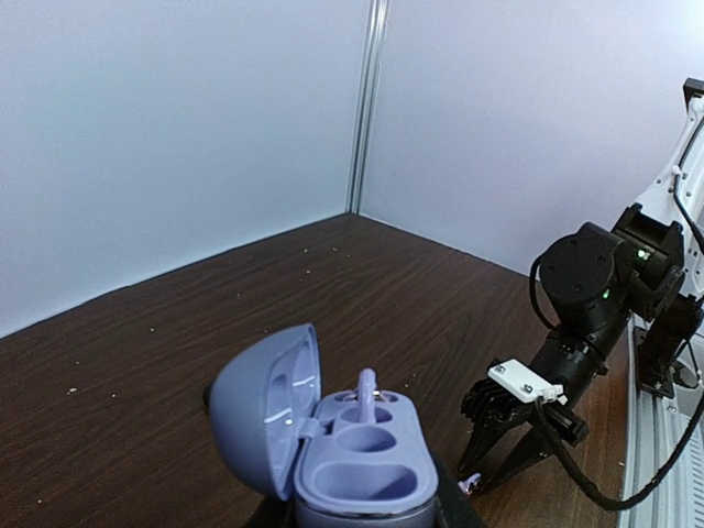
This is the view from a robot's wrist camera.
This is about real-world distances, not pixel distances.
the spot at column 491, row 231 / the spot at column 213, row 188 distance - 59.7 cm
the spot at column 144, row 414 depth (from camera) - 31.2 cm
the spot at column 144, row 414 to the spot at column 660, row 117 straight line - 93.3 cm
